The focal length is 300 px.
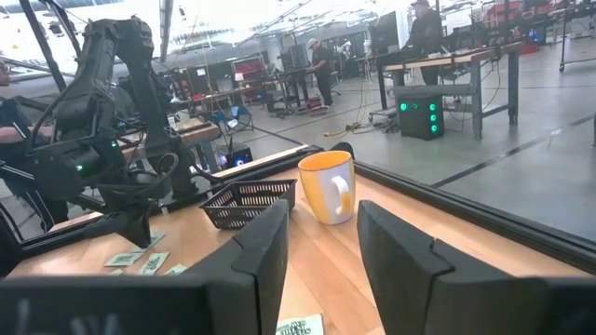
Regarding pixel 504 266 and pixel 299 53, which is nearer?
pixel 504 266

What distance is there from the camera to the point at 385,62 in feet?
11.310

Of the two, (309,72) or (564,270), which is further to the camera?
(309,72)

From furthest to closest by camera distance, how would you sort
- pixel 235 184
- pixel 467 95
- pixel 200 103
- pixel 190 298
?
pixel 200 103 → pixel 467 95 → pixel 235 184 → pixel 190 298

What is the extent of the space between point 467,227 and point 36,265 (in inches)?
30.15

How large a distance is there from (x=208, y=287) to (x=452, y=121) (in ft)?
12.834

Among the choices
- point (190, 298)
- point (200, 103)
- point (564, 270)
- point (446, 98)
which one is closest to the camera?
point (190, 298)

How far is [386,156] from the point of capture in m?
2.999

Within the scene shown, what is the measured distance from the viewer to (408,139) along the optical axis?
11.038 feet

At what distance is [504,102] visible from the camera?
3331 millimetres

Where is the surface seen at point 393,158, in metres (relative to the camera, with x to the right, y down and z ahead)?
(0.927, -0.070, 2.909)

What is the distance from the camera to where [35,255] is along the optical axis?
0.634 metres

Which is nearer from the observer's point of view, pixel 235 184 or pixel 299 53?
pixel 235 184

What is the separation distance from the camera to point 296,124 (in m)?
4.593

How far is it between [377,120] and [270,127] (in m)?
1.647

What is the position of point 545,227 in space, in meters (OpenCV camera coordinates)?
(0.302, 0.075, 0.364)

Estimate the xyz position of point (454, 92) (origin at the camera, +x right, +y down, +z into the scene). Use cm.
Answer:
(159.4, -74.0, 303.6)

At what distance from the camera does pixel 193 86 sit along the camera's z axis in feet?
14.864

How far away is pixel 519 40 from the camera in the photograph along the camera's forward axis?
3133mm

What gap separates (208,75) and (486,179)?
3.977 meters

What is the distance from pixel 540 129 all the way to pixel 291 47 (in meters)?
3.531

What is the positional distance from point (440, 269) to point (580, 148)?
3067mm

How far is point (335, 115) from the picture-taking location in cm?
465.8
